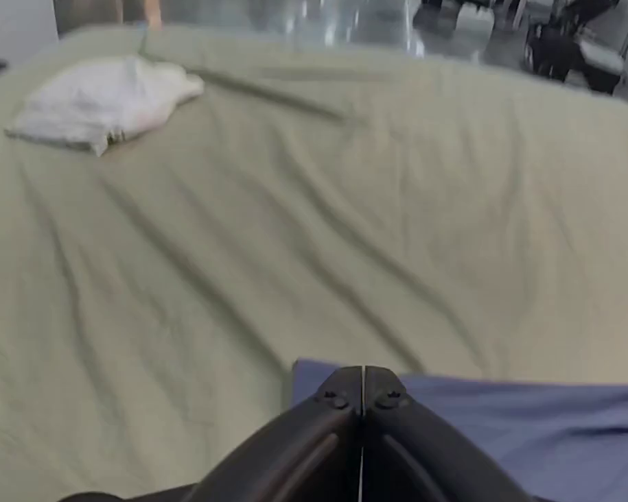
lens-to-point 90,123 distance: 45.7 cm.
viewer distance to point 348,257: 35.5 cm.
measured depth of point 620,346: 28.8 cm.
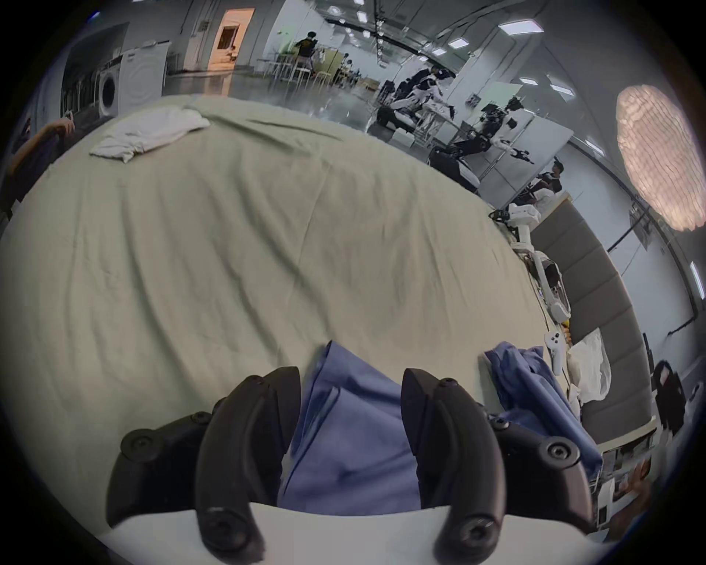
lens-to-point 502,190 distance: 220.2 cm.
viewer distance to point 456,237: 41.3 cm.
measured depth of point 255,253: 19.5 cm.
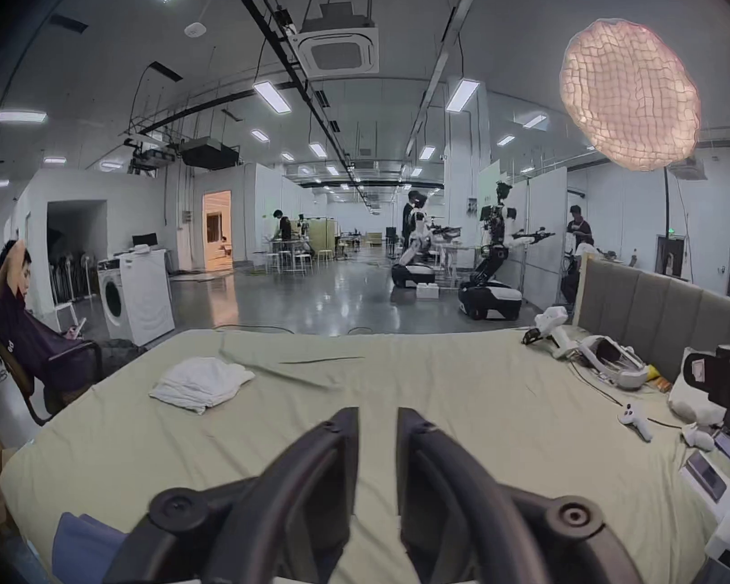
lens-to-point 369,138 distance: 698.0 cm.
viewer distance to point 290,303: 340.3 cm.
measured depth of point 201,307: 327.9 cm.
